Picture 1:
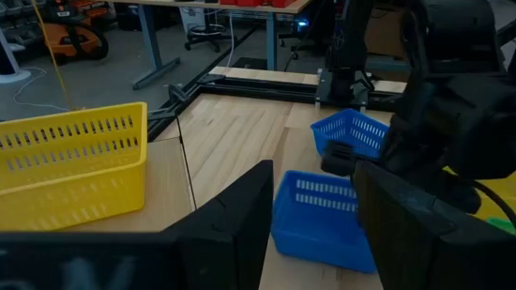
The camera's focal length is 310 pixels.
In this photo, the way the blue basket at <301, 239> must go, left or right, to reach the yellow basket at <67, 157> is left.
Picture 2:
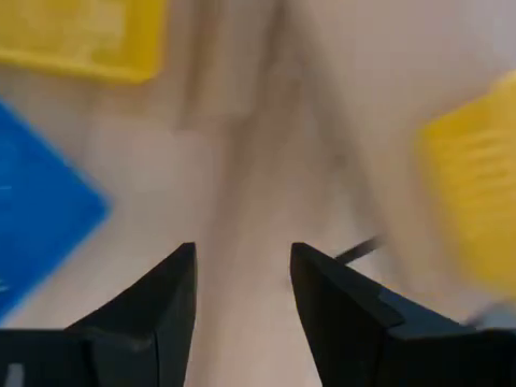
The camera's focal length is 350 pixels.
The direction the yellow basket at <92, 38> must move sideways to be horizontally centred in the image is right.
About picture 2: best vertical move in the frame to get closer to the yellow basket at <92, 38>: up
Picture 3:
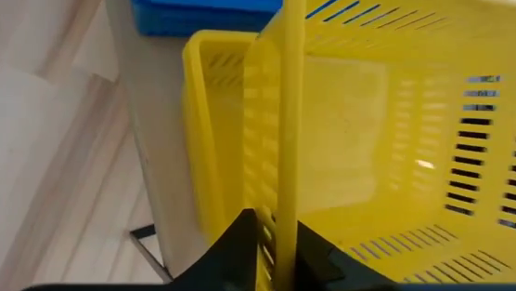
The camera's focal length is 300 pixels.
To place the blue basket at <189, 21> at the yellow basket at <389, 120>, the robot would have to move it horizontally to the right in the image.
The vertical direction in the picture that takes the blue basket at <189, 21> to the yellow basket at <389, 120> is down.
